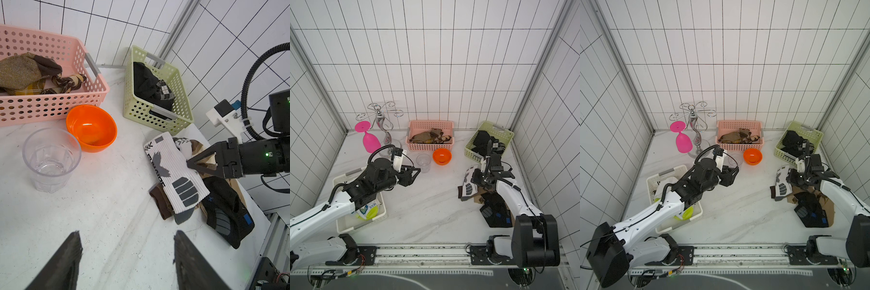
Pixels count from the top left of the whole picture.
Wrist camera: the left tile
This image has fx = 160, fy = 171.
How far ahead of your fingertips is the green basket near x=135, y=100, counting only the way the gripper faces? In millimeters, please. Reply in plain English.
The axial distance from the jaws to the green basket near x=135, y=100 is 379 millimeters.
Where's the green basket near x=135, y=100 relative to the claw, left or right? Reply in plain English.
To center on the green basket near x=135, y=100, the arm must translate right.
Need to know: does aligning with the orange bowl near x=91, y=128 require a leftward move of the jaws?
Yes.
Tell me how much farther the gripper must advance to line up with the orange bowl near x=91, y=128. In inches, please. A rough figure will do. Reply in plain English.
Ignoring sideways offset, the orange bowl near x=91, y=128 is ahead of the fingertips along the gripper's axis by 12 inches.
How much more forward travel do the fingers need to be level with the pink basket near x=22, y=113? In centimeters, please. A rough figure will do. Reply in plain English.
The approach-axis offset between the TCP and the pink basket near x=22, y=113 is 25 centimeters.
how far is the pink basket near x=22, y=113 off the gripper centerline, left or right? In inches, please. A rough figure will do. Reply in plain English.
The arm's lateral step to align the jaws with the pink basket near x=22, y=113 is 8 inches left.
